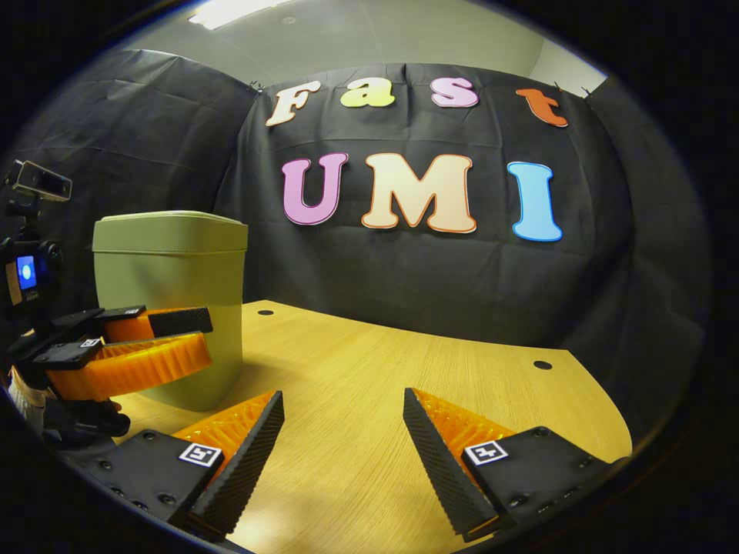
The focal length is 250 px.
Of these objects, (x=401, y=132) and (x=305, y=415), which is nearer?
(x=305, y=415)

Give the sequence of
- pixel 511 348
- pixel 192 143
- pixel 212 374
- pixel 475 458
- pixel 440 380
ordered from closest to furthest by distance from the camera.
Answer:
pixel 475 458, pixel 212 374, pixel 440 380, pixel 511 348, pixel 192 143

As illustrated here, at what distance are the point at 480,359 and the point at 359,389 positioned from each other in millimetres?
308

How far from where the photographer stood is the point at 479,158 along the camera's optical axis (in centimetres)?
63.7

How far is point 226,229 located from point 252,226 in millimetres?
793

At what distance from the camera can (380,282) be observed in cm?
77.4

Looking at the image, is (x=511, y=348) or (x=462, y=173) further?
(x=462, y=173)

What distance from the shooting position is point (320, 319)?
0.757 m

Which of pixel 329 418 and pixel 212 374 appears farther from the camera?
pixel 329 418

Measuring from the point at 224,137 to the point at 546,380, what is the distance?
1.537m

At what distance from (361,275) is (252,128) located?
0.996 meters

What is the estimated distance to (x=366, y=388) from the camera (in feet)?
1.205

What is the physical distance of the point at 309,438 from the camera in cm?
22.7

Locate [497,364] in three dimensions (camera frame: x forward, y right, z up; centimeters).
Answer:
(47.7, 29.3, -20.7)

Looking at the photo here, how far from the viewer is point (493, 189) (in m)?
0.632

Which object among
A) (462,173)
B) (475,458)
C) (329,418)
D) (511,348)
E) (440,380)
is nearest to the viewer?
(475,458)

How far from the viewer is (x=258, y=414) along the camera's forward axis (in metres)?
0.098

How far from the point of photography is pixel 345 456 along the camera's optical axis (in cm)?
20.2

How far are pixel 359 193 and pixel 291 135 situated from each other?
18.86 inches

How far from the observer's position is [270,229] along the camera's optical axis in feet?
3.041

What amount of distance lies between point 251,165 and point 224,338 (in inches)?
39.47

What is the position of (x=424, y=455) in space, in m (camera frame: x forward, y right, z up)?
(0.088, 0.030, -0.093)

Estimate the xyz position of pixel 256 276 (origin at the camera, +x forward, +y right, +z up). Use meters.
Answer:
(0.971, -0.463, 0.011)
